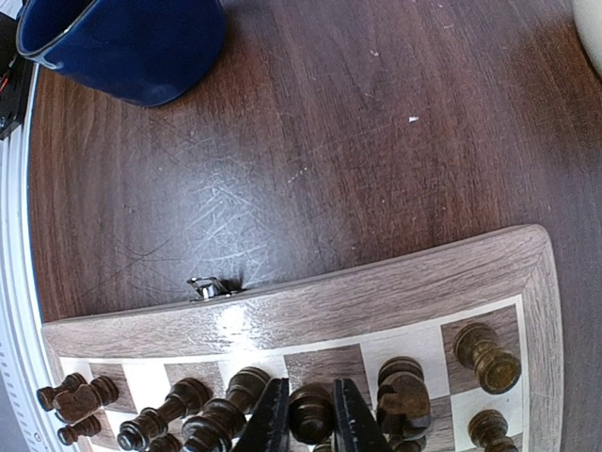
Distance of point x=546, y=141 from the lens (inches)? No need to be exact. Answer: roughly 5 in
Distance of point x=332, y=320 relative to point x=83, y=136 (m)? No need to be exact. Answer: roughly 0.20 m
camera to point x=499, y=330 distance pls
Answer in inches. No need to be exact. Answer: roughly 4 in
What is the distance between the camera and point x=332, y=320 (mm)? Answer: roughly 115 mm
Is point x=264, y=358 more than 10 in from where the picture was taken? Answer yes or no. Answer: no
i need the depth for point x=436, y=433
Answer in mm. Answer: roughly 102 mm
